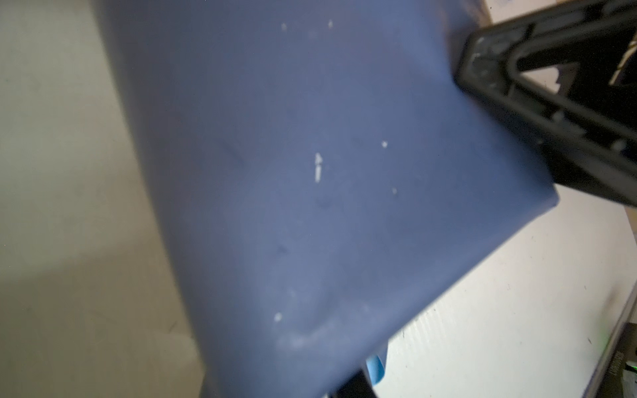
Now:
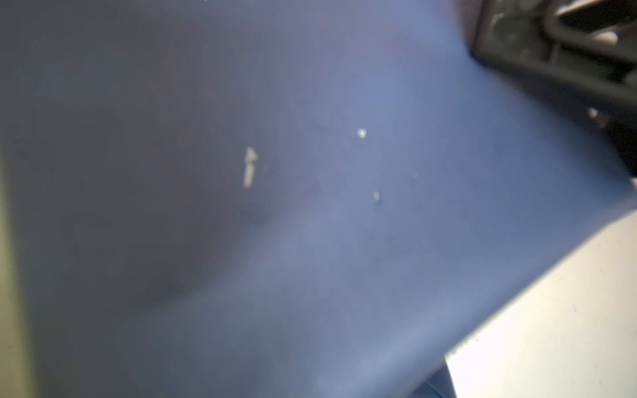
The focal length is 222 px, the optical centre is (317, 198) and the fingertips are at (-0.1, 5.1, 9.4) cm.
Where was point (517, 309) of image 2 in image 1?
[466, 286]
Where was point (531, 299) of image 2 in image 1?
[478, 279]
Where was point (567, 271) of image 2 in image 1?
[507, 257]
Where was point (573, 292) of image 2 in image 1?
[509, 273]
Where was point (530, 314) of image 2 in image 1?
[476, 290]
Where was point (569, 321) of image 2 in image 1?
[503, 296]
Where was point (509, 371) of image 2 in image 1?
[456, 334]
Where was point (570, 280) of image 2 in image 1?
[508, 264]
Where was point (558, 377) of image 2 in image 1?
[491, 338]
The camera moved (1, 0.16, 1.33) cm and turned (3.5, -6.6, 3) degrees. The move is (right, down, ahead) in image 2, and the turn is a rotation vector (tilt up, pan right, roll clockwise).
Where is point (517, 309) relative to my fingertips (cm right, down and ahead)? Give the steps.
Same point in image 1: (466, 286)
Lens distortion: small
Without the rotation = (466, 286) rotated by (-3.5, 6.6, -3) degrees = (517, 302)
Parallax in y = 302 - 309 = -7 px, too small to triangulate
Depth by eye: about 14.3 cm
Right of the camera: about 12.9 cm
Down from the camera: about 6.7 cm
From the fingertips = (right, down, depth) - fingertips = (12.9, 6.7, 14.3) - (-0.1, 5.1, 9.4) = (13.0, 1.6, 4.9) cm
Between the fingers? no
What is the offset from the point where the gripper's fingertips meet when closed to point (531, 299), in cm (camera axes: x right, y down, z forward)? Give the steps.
Same point in image 1: (478, 279)
Lens distortion: small
Without the rotation = (478, 279) rotated by (-3.5, 6.6, -3) degrees = (531, 293)
Parallax in y = 293 - 299 = -6 px, too small to triangulate
Depth by eye: about 14.9 cm
Right of the camera: about 14.4 cm
Down from the camera: about 6.4 cm
From the fingertips = (right, down, depth) - fingertips = (14.4, 6.4, 14.9) - (-0.1, 5.1, 9.4) = (14.5, 1.3, 5.5) cm
Between the fingers? no
